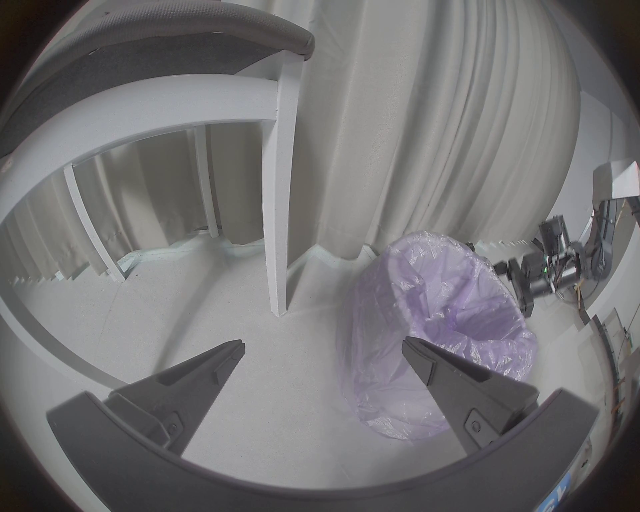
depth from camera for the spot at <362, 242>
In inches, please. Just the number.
19.3

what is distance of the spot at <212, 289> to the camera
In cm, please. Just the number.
39.2

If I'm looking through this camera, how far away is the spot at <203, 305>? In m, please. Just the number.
0.355

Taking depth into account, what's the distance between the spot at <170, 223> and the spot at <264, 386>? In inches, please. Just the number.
19.6

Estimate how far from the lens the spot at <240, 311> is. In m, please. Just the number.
0.365

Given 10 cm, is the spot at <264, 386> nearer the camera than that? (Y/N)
N

